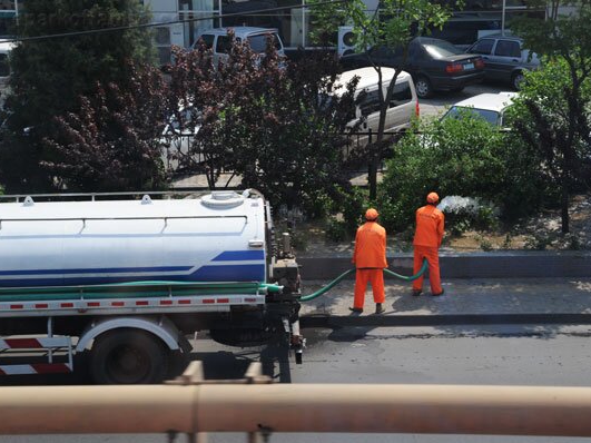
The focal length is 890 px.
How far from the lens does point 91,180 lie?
44.5 ft

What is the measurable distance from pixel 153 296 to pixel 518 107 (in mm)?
8366

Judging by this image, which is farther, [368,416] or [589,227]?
[589,227]

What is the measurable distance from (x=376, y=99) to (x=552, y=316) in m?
7.56

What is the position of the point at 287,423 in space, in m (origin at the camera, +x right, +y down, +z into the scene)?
(-0.02, 0.54, 2.37)

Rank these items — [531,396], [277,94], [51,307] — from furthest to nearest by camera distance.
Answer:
[277,94], [51,307], [531,396]

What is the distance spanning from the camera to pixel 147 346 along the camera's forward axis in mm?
8619

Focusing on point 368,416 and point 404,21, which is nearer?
point 368,416

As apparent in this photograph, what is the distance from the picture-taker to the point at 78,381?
30.0ft

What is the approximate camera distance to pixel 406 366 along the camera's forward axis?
371 inches

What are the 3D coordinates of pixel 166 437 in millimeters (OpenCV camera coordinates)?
(-361, 605, 2479)

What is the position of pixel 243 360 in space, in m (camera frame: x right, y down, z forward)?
(-0.57, 1.52, 9.72)

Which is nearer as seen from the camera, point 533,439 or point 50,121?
point 533,439

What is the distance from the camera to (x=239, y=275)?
28.1 feet

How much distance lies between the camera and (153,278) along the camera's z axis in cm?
852

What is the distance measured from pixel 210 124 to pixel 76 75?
2.32 metres

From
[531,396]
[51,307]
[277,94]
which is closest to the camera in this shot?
[531,396]

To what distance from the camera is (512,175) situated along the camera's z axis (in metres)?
14.1

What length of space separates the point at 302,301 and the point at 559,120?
6.03 m

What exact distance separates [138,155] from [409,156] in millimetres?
4384

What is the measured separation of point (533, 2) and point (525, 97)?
164 cm

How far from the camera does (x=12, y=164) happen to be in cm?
1375

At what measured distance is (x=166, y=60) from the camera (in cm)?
2883
